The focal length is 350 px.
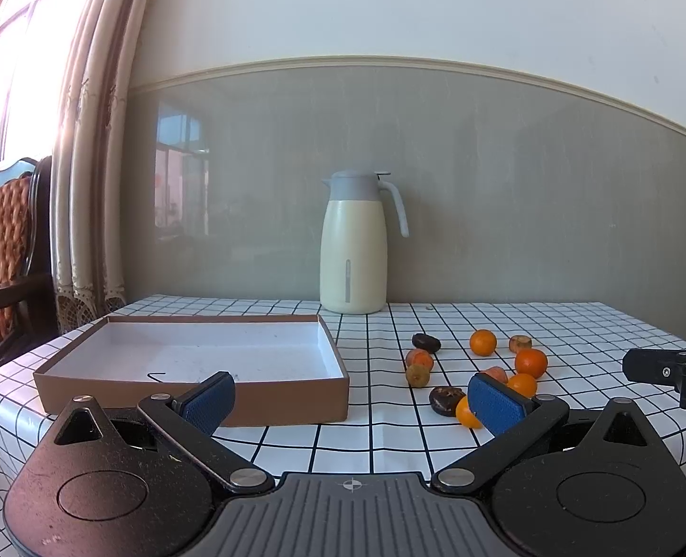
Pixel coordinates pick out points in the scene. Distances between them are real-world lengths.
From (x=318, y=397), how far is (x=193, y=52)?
89.9cm

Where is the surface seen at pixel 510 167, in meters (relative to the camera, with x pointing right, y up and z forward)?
(0.383, 0.260, 0.726)

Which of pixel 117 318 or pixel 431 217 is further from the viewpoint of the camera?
pixel 431 217

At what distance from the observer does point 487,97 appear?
0.704m

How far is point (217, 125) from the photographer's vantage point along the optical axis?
0.749m

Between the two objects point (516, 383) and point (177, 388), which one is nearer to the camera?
point (177, 388)

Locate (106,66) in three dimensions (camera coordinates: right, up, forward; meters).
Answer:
(-0.598, 0.540, 0.627)

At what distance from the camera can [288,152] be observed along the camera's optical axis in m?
0.750

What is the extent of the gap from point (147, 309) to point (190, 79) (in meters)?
0.568

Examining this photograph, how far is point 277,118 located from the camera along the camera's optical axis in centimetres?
74.0

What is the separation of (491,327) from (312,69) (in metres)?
0.674

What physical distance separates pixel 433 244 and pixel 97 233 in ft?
2.615

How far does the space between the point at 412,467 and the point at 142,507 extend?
9.62 inches

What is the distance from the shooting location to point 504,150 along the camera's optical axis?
2.366 ft

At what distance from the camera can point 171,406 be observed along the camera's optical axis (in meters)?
0.091

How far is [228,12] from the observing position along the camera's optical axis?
70.9cm

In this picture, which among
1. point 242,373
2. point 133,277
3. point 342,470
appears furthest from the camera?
point 133,277

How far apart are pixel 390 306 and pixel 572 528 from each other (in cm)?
68.8

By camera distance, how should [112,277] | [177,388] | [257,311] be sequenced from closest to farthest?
[177,388]
[257,311]
[112,277]

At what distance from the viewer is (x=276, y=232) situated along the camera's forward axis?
30.61 inches

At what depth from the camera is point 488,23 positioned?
0.678 m

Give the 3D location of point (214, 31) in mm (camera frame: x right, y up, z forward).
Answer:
(-338, 647, 719)

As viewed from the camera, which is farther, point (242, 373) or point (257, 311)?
point (257, 311)
